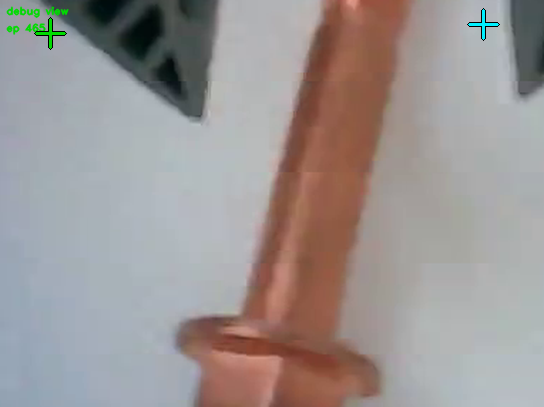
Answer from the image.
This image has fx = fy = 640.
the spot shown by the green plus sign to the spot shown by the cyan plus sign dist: 4.4in
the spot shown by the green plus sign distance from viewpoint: 6.9in
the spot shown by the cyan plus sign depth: 6.2in
